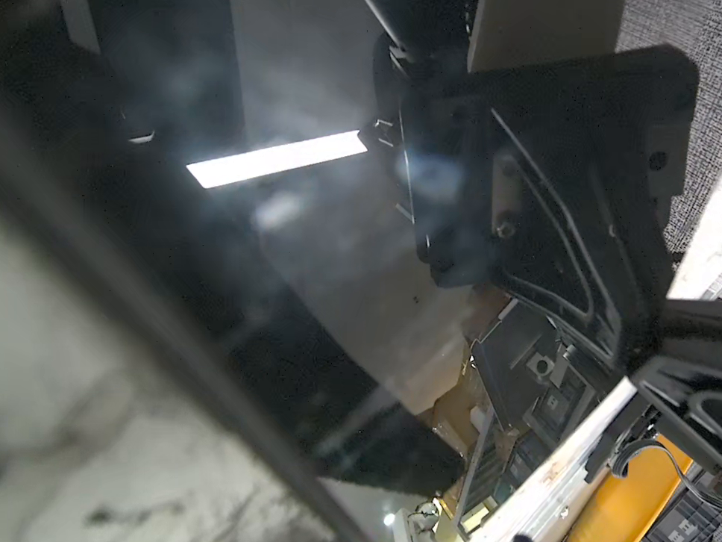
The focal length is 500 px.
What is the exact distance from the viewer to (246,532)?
6.3 centimetres

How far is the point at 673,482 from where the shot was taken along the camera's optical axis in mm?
532

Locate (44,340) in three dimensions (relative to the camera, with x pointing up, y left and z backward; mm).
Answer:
(-4, 19, -33)

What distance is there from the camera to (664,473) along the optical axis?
1.752 feet

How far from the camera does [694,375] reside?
0.313 feet

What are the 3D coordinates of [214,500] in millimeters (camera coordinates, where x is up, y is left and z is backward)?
(-22, 15, -55)

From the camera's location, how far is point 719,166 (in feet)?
0.45

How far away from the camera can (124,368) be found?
0.04 metres

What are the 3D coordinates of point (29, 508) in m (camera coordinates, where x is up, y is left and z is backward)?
(-0.016, 0.023, -0.040)

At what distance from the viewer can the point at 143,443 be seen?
0.04 metres

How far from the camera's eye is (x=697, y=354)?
9.2 cm

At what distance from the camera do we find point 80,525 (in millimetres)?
44
